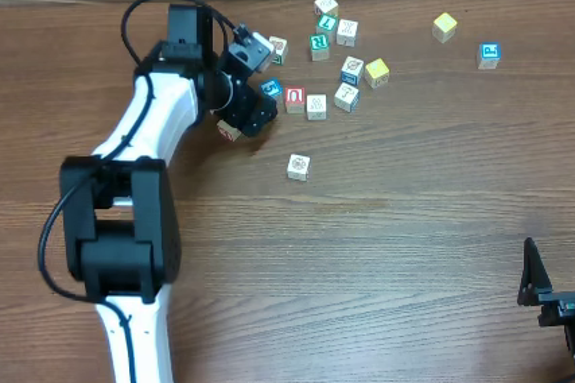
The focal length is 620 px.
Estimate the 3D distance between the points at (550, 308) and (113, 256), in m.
0.467
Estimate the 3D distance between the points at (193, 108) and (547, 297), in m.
0.457
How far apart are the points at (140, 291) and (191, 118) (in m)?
0.232
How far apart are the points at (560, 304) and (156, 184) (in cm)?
44.8
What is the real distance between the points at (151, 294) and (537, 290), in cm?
41.4
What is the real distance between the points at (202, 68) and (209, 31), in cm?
9.1
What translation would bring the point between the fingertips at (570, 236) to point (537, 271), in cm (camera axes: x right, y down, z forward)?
-5.2, 3.8, -4.0
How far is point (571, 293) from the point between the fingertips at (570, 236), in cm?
8.8
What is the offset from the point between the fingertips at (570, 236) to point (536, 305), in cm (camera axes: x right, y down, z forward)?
-4.9, 7.9, -2.6
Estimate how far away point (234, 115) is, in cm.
90.4
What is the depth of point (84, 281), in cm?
58.2
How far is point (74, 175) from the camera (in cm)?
55.6
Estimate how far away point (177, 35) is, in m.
0.781
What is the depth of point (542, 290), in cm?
68.7
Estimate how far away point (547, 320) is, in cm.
70.2
